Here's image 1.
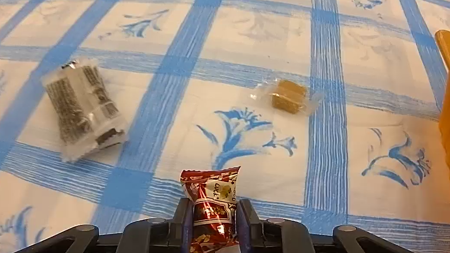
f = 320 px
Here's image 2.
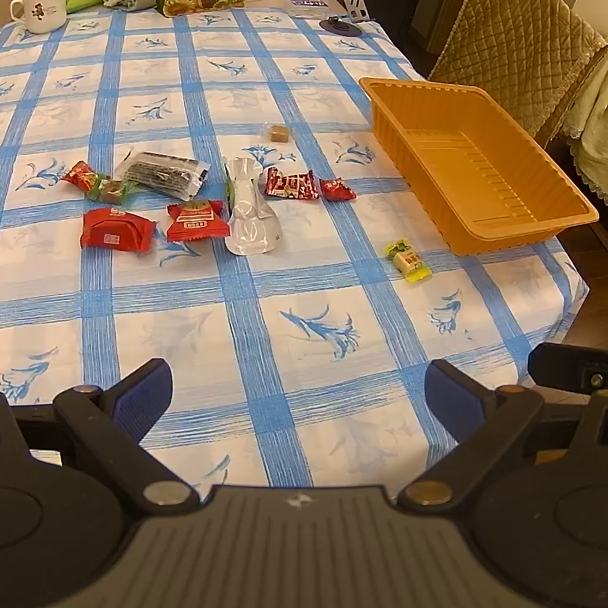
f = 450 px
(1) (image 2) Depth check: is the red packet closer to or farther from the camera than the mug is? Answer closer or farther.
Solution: Closer.
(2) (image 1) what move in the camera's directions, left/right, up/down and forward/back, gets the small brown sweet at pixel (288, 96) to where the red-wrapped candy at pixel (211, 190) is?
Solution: 5.3 centimetres left, 5.0 centimetres down and 7.7 centimetres back.
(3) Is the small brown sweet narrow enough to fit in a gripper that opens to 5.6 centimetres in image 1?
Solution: Yes.
